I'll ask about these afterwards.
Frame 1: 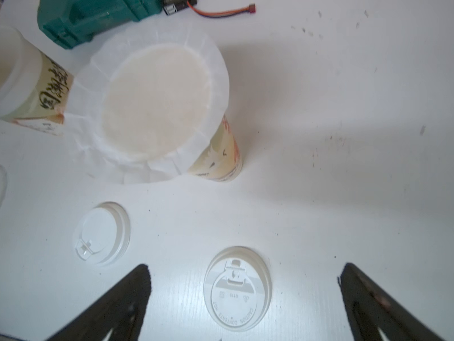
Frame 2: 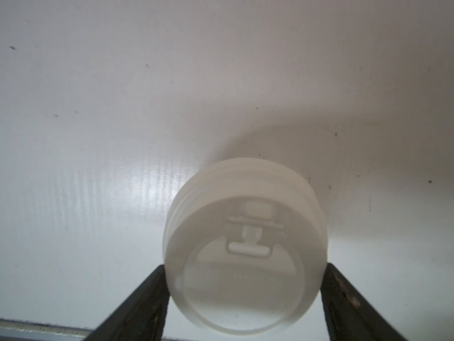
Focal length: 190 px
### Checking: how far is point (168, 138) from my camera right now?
approximately 127mm

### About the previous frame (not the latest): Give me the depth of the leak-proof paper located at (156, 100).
approximately 142mm

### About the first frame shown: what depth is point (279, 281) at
approximately 249mm

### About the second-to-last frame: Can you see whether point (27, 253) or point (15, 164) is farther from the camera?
point (15, 164)

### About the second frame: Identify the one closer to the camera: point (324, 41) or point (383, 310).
point (324, 41)

